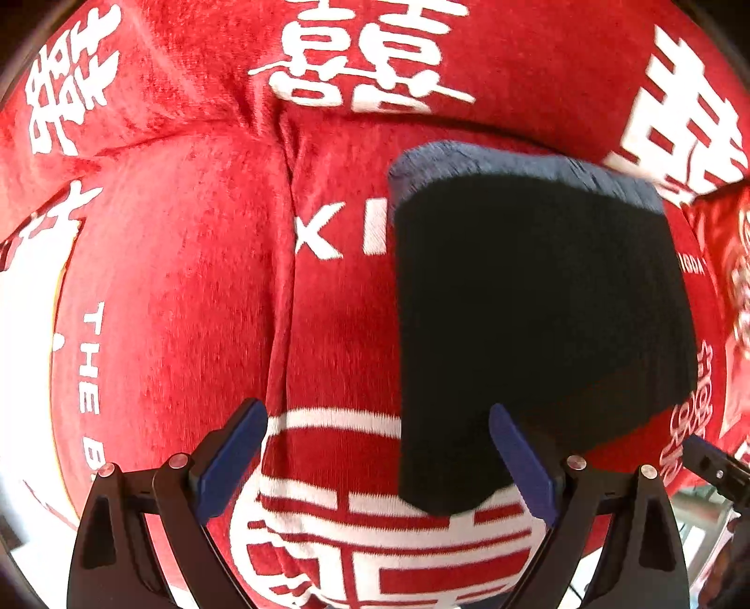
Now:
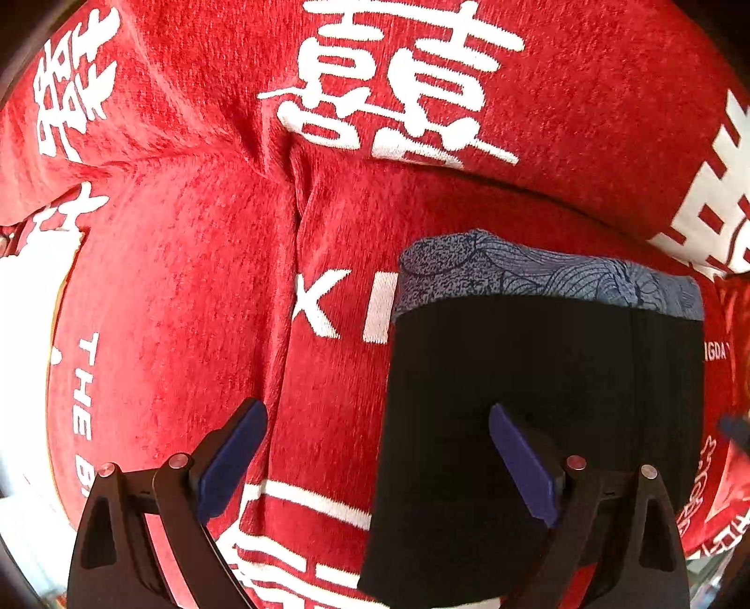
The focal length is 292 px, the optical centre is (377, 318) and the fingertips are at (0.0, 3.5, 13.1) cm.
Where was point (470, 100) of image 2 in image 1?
[429, 57]
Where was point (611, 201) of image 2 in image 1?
[560, 127]
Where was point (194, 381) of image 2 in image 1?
[206, 321]
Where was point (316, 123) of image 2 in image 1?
[303, 87]
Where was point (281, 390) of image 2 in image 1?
[292, 316]
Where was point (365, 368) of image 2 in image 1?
[370, 276]
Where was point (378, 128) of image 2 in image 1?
[356, 85]
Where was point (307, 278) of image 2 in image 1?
[305, 217]
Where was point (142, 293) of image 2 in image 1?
[148, 253]
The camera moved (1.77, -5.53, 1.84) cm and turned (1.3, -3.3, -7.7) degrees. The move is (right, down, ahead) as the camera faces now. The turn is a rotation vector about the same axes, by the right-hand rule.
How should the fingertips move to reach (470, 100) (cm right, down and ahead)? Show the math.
Same point in image 1: (429, 57)
Lens distortion: too large to triangulate
Depth ≈ 13.8 cm
Right of the camera ≈ 5.9 cm
Down from the camera ≈ -13.6 cm
Offset = (right, down, depth) - fingertips = (5.9, -13.6, 13.8) - (0.0, 3.5, 13.1) = (5.9, -17.1, 0.7) cm
Would the fingertips close on that exact spot? no
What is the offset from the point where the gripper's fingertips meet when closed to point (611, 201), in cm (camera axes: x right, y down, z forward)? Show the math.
Same point in image 1: (560, 127)
Lens distortion: too large to triangulate
Depth ≈ 16.1 cm
Right of the camera ≈ 18.5 cm
Down from the camera ≈ -9.3 cm
Offset = (right, down, depth) - fingertips = (18.5, -9.3, 16.1) - (0.0, 3.5, 13.1) = (18.5, -12.8, 3.0) cm
Would the fingertips close on that exact spot? no
